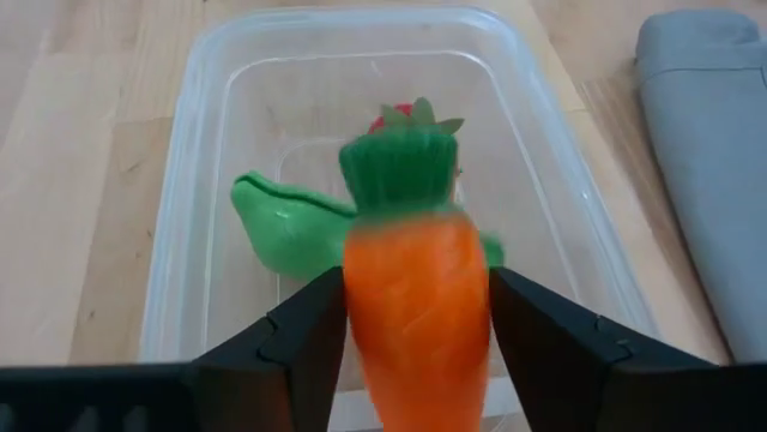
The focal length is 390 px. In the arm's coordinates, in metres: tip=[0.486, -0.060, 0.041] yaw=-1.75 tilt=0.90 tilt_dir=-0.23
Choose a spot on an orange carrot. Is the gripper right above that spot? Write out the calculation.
Orange carrot: at (417, 306)
Where the gripper would land: (422, 287)
Error right in the image ≈ -0.004 m
Error up in the image ≈ -0.012 m
Image right, in the arm's axes = (cos(yaw), sin(yaw)) = (cos(-1.75), sin(-1.75)) = (-0.178, -0.984)
Image up, in the arm's axes = (-sin(yaw), cos(yaw)) = (0.984, -0.178)
Move = error right × image right + error up × image up = -0.004 × (-0.178, -0.984) + (-0.012) × (0.984, -0.178) = (-0.011, 0.006) m
Target = tip + move = (0.486, -0.060) + (-0.011, 0.006) = (0.475, -0.054) m
Distance to move = √((-0.011)² + 0.006²) = 0.013 m
Lined up (within 0.02 m)? 0.013 < 0.02, so yes
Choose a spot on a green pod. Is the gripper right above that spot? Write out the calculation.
Green pod: at (282, 222)
Where the gripper would land: (422, 287)
Error right in the image ≈ -0.043 m
Error up in the image ≈ 0.023 m
Image right, in the arm's axes = (cos(yaw), sin(yaw)) = (cos(-1.75), sin(-1.75)) = (-0.178, -0.984)
Image up, in the arm's axes = (-sin(yaw), cos(yaw)) = (0.984, -0.178)
Move = error right × image right + error up × image up = -0.043 × (-0.178, -0.984) + 0.023 × (0.984, -0.178) = (0.030, 0.038) m
Target = tip + move = (0.486, -0.060) + (0.030, 0.038) = (0.516, -0.022) m
Distance to move = √(0.030² + 0.038²) = 0.048 m
Lined up (within 0.02 m)? 0.048 ≥ 0.02, so no
